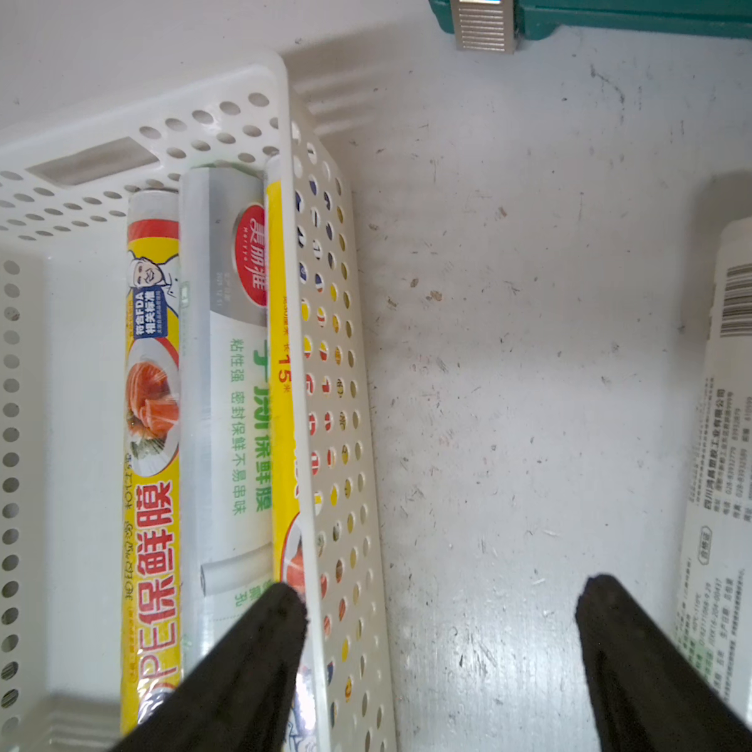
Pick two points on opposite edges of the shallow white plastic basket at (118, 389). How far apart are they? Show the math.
Actual span ~ 31.9 cm
Endpoints: (118, 98), (118, 712)
Apparent span = 712 - 98 = 614 px
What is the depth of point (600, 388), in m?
0.21
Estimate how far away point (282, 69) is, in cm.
17.0
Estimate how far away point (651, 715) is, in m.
0.07
